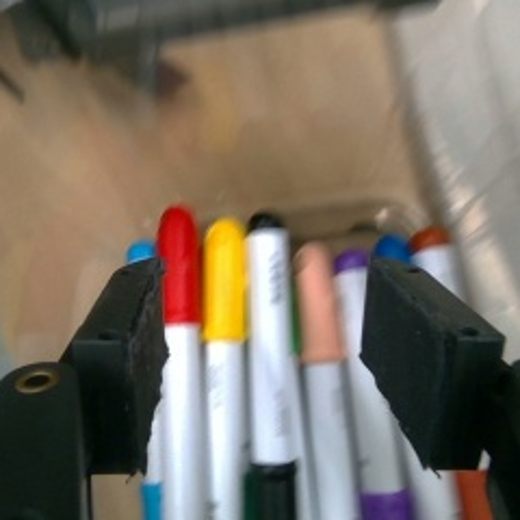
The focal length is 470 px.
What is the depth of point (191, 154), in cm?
23.1
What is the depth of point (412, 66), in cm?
20.8
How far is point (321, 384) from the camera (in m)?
0.175
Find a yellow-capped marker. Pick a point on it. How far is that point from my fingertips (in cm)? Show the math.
Where the fingertips would meet: pixel (261, 287), depth ~ 11.2 cm
Yellow-capped marker: pixel (224, 243), depth ~ 19.0 cm
Forward = object depth - fingertip depth = 19.0 - 11.2 = 7.8 cm
Right of the fingertips ~ -0.9 cm
Down from the fingertips ~ -1.3 cm
Straight-line distance = sqrt(forward**2 + right**2 + down**2) = sqrt(7.8**2 + (-0.9)**2 + (-1.3)**2) = 8.0 cm
